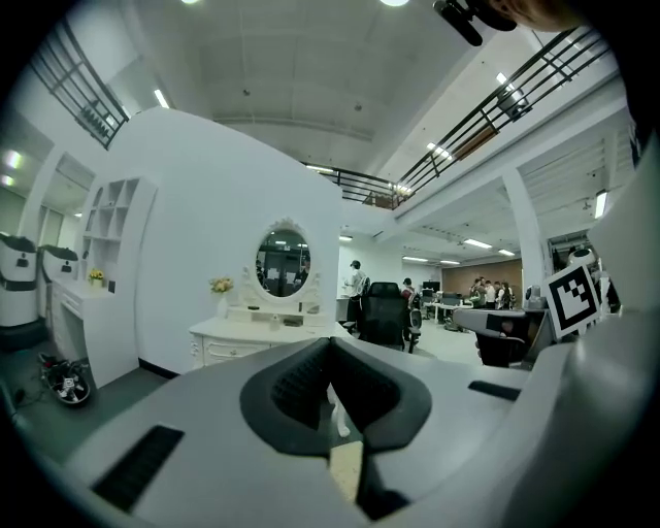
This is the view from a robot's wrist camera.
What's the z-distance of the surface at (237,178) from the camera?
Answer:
1.35 metres
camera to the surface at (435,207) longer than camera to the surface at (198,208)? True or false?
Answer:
True
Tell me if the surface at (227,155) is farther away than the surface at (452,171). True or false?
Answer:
False
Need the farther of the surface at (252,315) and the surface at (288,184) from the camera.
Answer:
The surface at (288,184)
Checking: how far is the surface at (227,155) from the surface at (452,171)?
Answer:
3.43 metres
